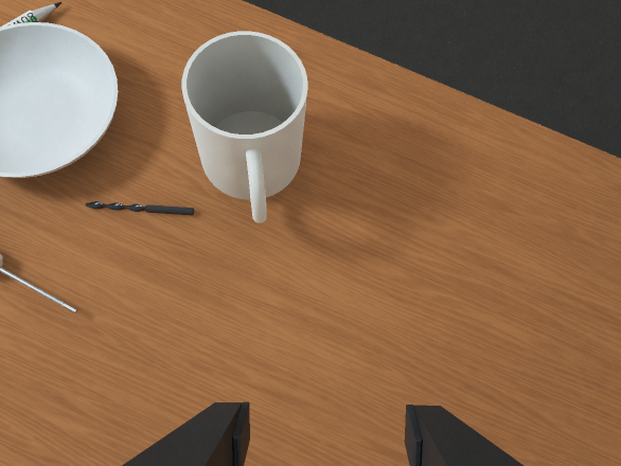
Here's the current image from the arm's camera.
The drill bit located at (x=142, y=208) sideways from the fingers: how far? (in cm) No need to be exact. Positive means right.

-14

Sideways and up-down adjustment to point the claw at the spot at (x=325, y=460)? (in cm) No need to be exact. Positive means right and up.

0, -16

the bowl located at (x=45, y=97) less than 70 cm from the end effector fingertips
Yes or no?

Yes.

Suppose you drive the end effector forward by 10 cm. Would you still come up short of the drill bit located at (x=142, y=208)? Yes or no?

Yes.

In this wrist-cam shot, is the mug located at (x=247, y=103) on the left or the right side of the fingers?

left

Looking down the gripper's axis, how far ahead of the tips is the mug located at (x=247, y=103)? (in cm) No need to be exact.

34

